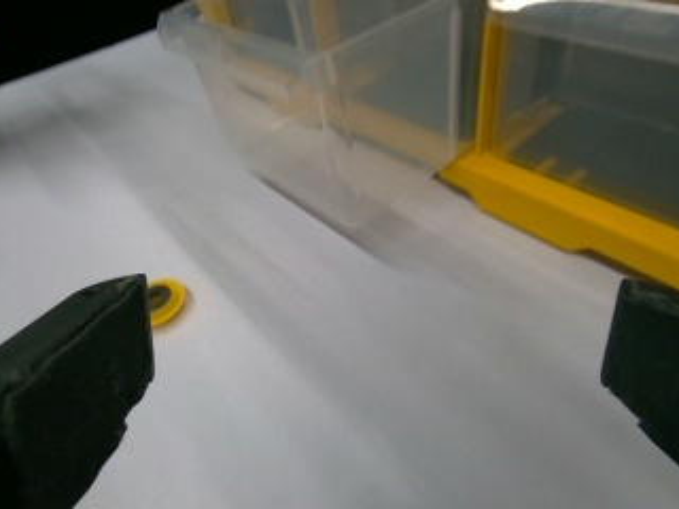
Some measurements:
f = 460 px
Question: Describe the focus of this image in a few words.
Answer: Soft and somewhat blurry

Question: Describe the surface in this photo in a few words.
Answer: A smooth, plain white surface

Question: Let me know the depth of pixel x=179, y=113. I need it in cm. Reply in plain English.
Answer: Looks like 37.8 cm.

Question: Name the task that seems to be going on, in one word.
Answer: Manipulation

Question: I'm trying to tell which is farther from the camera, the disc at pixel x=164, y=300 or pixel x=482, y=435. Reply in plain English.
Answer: The disc at pixel x=164, y=300 lies farther out.

